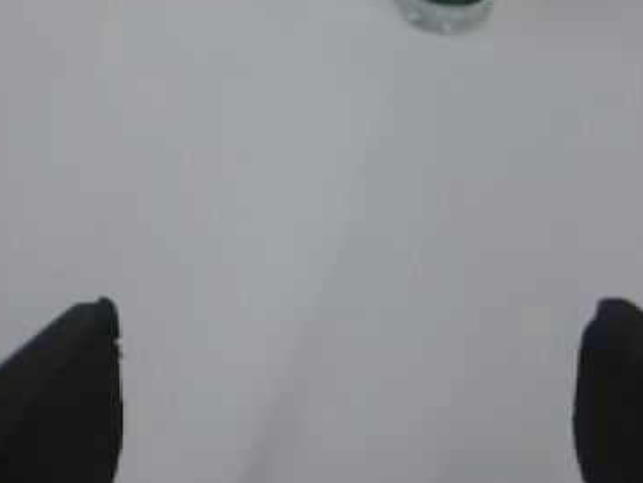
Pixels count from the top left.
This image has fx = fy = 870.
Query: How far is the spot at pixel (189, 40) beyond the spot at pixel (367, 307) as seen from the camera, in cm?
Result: 7.1
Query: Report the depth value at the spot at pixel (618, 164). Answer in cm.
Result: 42.7
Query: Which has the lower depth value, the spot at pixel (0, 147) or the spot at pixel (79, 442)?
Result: spot at pixel (79, 442)
